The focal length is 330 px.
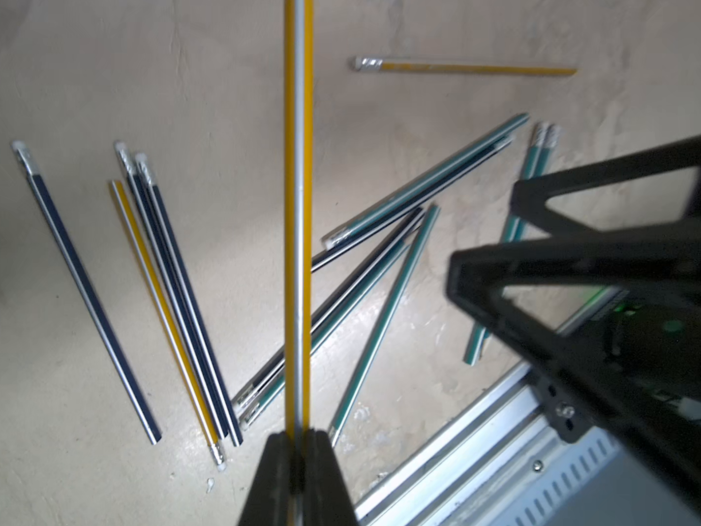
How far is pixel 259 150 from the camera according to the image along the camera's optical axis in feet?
0.674

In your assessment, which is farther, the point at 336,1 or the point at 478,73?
the point at 478,73

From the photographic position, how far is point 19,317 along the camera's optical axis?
0.163 m

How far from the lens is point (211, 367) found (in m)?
0.202

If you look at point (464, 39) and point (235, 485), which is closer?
point (235, 485)

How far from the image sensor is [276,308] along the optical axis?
218 mm

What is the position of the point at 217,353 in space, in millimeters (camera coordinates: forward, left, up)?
(206, 88, -55)

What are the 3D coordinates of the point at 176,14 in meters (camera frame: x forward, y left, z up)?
(0.182, 0.103, 0.138)

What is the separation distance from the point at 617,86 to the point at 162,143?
0.363m

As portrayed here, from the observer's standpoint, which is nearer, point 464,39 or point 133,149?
point 133,149

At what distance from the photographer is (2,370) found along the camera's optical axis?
0.161 metres

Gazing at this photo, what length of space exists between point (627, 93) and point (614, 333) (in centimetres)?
19.0

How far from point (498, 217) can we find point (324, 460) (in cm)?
24.3

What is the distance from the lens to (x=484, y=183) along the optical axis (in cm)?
27.0

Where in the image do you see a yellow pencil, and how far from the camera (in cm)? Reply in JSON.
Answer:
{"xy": [298, 178], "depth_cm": 7.6}

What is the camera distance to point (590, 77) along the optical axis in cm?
30.1

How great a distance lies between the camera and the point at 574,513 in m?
0.317

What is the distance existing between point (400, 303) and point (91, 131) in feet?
0.734
